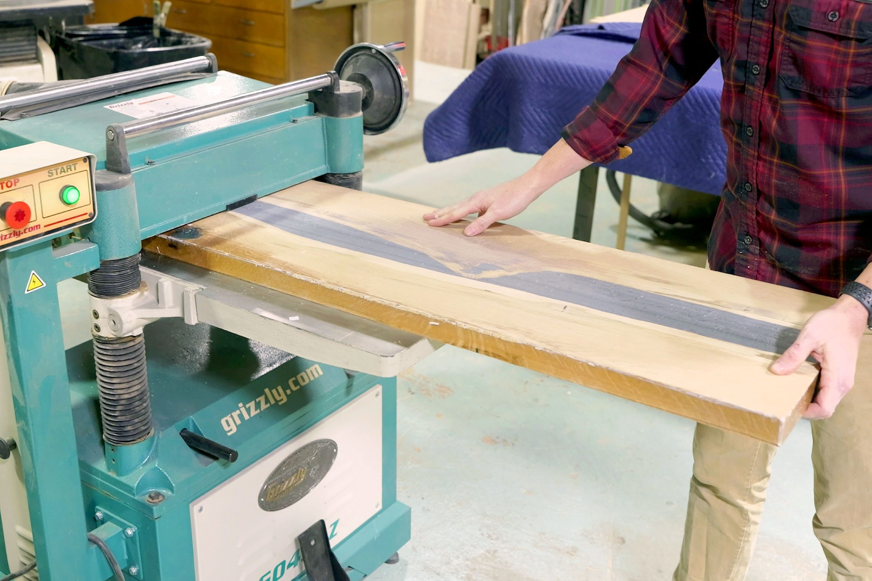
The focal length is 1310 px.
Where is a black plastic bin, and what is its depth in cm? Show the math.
Location: (121, 48)
Endpoints: (57, 53), (210, 41)
Span in the image = √((210 − 57)² + (53 − 41)²) = 153 px
True span ≈ 54.9 cm
Depth = focal length × true span / span in the image = 1310 × 54.9 / 153 = 470.1 cm
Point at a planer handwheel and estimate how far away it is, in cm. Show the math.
Location: (376, 84)
Endpoints: (360, 43), (393, 126)
Span in the image = √((393 − 360)² + (126 − 43)²) = 89 px
True span ≈ 18.0 cm
Depth = focal length × true span / span in the image = 1310 × 18.0 / 89 = 264.9 cm
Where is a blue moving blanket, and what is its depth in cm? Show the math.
Location: (562, 90)
Endpoints: (452, 93), (719, 127)
Span in the image = √((719 − 452)² + (127 − 93)²) = 269 px
True span ≈ 81.4 cm
Depth = focal length × true span / span in the image = 1310 × 81.4 / 269 = 396.4 cm
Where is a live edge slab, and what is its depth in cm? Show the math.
Location: (528, 301)
Endpoints: (156, 239), (815, 374)
Span in the image = √((815 − 156)² + (374 − 239)²) = 673 px
True span ≈ 109.2 cm
Depth = focal length × true span / span in the image = 1310 × 109.2 / 673 = 212.6 cm
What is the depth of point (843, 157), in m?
2.197
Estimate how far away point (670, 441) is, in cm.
339.1
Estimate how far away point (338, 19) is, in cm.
598.2
